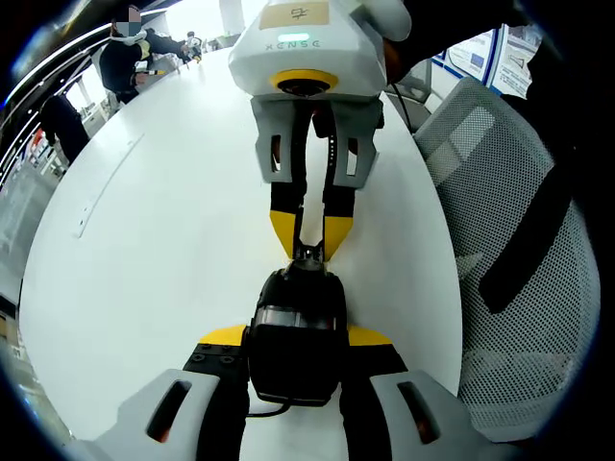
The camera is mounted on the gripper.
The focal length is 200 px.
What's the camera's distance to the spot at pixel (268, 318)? 3.2 in.
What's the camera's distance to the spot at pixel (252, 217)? 8.1 in.
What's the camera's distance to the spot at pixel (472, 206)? 7.0 in.
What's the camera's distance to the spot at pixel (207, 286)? 6.7 in.
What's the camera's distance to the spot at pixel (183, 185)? 9.2 in.
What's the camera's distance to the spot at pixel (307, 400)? 2.9 in.
